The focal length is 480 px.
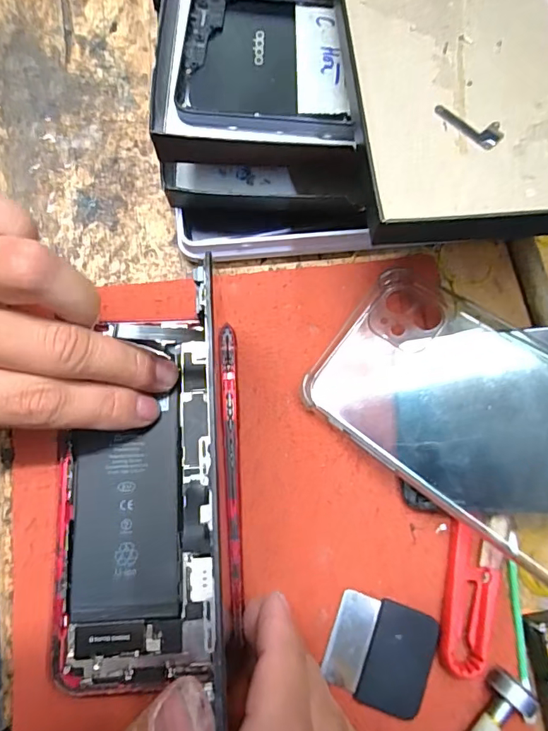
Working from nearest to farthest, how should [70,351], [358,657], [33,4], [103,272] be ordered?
1. [70,351]
2. [358,657]
3. [103,272]
4. [33,4]

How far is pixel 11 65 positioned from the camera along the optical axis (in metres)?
0.253

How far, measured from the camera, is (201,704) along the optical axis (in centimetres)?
11.8

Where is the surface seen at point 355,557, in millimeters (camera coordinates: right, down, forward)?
(35, 82, 206)

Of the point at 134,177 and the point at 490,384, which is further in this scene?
the point at 134,177

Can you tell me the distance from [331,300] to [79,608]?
0.170 m

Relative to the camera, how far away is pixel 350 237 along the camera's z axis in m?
0.228

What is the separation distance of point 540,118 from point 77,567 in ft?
0.844

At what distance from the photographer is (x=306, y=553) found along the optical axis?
0.205 meters

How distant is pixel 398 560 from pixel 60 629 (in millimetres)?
140

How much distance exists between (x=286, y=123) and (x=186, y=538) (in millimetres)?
177

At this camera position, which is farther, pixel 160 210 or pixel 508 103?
pixel 160 210

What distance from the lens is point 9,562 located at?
8.04 inches

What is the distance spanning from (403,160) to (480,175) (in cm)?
2.9

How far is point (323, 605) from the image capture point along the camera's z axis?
20.1 cm

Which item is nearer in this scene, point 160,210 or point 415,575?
point 415,575

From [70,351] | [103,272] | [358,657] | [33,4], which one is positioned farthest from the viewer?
[33,4]

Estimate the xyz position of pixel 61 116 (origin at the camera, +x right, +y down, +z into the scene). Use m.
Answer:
(-0.110, -0.129, 0.249)

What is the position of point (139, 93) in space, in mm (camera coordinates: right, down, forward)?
(-71, -144, 255)

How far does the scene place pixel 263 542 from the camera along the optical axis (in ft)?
0.671

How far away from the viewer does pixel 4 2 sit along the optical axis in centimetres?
26.1

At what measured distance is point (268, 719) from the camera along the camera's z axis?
13.2cm

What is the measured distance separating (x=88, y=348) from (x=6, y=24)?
210 mm
